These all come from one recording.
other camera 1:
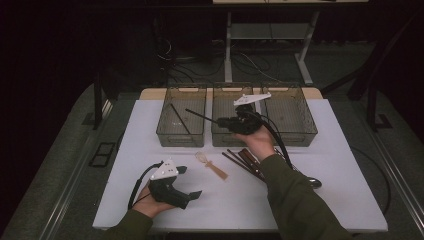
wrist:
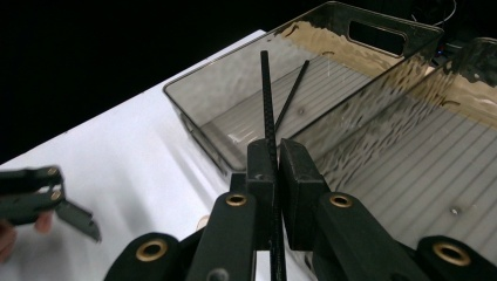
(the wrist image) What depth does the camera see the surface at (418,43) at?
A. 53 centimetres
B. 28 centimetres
B
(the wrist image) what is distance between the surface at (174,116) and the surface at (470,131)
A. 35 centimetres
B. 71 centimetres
A
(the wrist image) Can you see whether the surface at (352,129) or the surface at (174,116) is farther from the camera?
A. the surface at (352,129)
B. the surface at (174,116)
B
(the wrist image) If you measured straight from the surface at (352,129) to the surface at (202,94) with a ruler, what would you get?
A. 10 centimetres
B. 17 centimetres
B
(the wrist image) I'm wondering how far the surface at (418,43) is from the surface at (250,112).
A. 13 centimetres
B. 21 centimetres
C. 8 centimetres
B
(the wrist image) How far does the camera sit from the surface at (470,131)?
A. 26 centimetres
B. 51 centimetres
A
